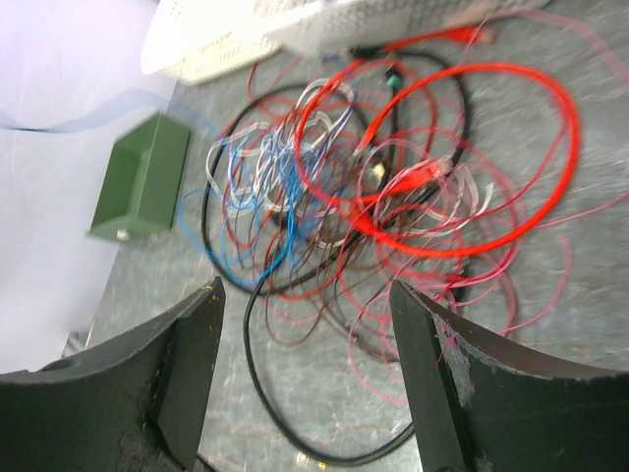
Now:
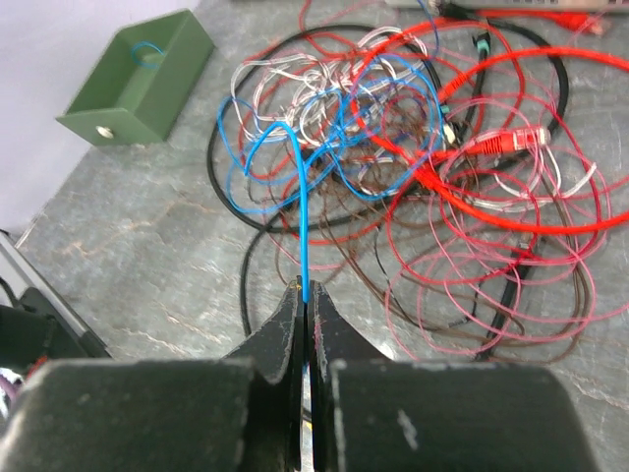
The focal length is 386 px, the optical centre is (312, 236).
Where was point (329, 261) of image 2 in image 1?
[310, 312]
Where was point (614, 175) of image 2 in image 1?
[523, 178]
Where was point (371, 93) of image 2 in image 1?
[312, 149]
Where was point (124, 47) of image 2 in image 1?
[123, 154]
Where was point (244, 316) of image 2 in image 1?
[253, 375]
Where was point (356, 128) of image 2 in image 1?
[305, 185]
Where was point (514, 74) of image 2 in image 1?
[425, 99]
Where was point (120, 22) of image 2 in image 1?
[115, 134]
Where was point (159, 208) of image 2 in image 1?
[178, 291]
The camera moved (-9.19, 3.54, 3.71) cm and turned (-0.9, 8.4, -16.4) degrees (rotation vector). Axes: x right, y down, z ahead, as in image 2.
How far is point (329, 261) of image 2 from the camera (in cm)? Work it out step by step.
Same point in image 1: (310, 312)
Lens distortion: small
Without the rotation = (310, 312) rotated by (0.9, -8.4, 16.4) degrees = (233, 295)
Parallax in x = 233 − 329 = -96 px
Pixels from centre = 233 − 312 = -79 px
Depth = (focal length × move right − pixels from centre × move ahead) / parallax = (386 × (-9.19) − (-79) × 3.71) / (-96) = (-3547.34 − (-293.09)) / (-96) = -3254.25 / (-96) = 33.9 cm
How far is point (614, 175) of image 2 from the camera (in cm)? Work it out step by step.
Same point in image 1: (523, 178)
Lens distortion: small
Without the rotation = (523, 178) rotated by (0.9, -8.4, 16.4) degrees = (463, 226)
Parallax in x = 463 − 614 = -151 px
Pixels from centre = 463 − 312 = 151 px
Depth = (focal length × move right − pixels from centre × move ahead) / parallax = (386 × (-9.19) − 151 × 3.71) / (-151) = (-3547.34 − 560.21) / (-151) = -4107.55 / (-151) = 27.2 cm
